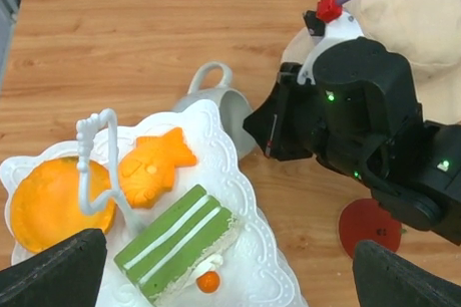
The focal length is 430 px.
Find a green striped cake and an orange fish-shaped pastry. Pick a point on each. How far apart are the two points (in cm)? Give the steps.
Green striped cake: at (178, 243), depth: about 24.3 cm
Orange fish-shaped pastry: at (155, 162), depth: about 27.0 cm
Gap across the image: about 5.0 cm
Depth gap = 27.0 - 24.3 = 2.7 cm
Distance = sqrt(gap across the image^2 + depth gap^2) = sqrt(5.0^2 + 2.7^2) = 5.7 cm
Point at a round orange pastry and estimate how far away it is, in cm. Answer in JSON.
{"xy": [48, 210], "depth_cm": 25.0}
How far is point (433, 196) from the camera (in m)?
0.321
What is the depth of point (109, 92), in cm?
60.9
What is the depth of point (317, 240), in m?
0.523
